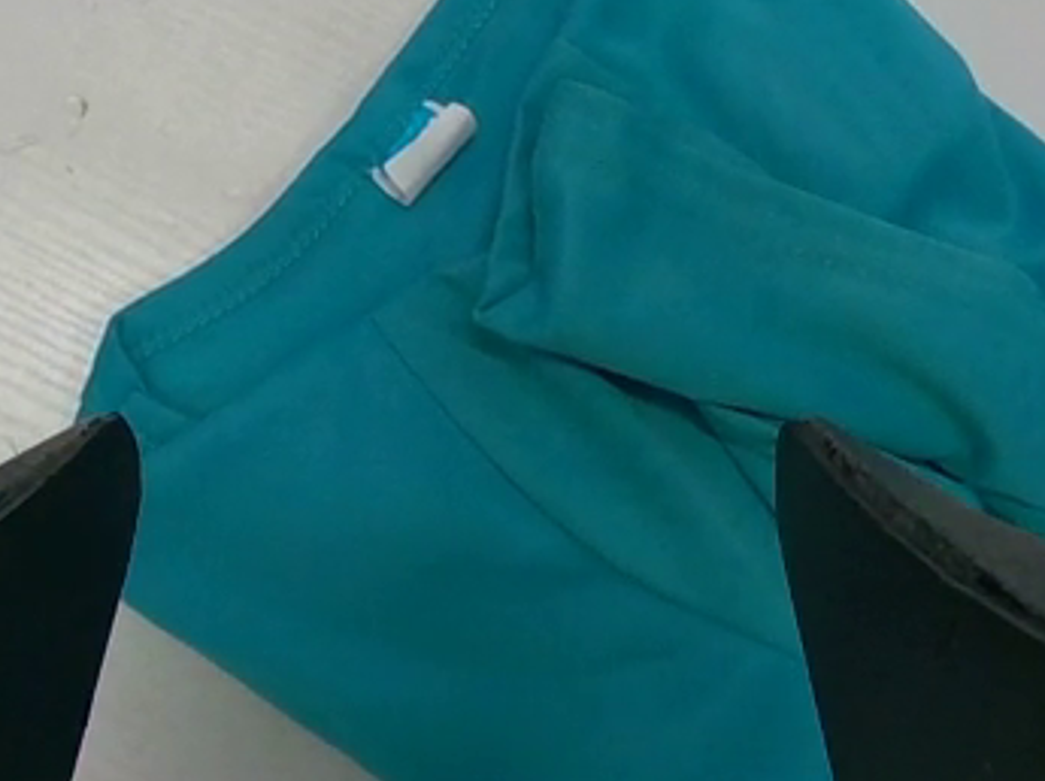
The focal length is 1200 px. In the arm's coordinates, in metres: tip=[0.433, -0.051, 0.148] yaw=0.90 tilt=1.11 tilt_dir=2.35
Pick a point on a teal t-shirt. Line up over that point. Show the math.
Teal t-shirt: at (455, 428)
Going straight down, the gripper lands at: (353, 491)
Error right in the picture ≈ 0.022 m
Error up in the picture ≈ 0.015 m
Picture right, in the arm's axes = (cos(yaw), sin(yaw)) = (cos(0.90), sin(0.90)) = (0.622, 0.783)
Picture up, in the arm's axes = (-sin(yaw), cos(yaw)) = (-0.783, 0.622)
Move = error right × picture right + error up × picture up = 0.022 × (0.622, 0.783) + 0.015 × (-0.783, 0.622) = (0.002, 0.027) m
Goal = tip + move = (0.433, -0.051) + (0.002, 0.027) = (0.435, -0.024) m
Distance to move = √(0.002² + 0.027²) = 0.027 m
Lined up to begin with (within 0.02 m)? 0.027 ≥ 0.02, so no
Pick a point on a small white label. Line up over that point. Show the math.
Small white label: at (440, 131)
Going straight down, the gripper lands at: (353, 491)
Error right in the picture ≈ 0.016 m
Error up in the picture ≈ 0.084 m
Picture right, in the arm's axes = (cos(yaw), sin(yaw)) = (cos(0.90), sin(0.90)) = (0.622, 0.783)
Picture up, in the arm's axes = (-sin(yaw), cos(yaw)) = (-0.783, 0.622)
Move = error right × picture right + error up × picture up = 0.016 × (0.622, 0.783) + 0.084 × (-0.783, 0.622) = (-0.056, 0.065) m
Goal = tip + move = (0.433, -0.051) + (-0.056, 0.065) = (0.377, 0.014) m
Distance to move = √((-0.056)² + 0.065²) = 0.086 m
Lined up to begin with (within 0.02 m)? 0.086 ≥ 0.02, so no
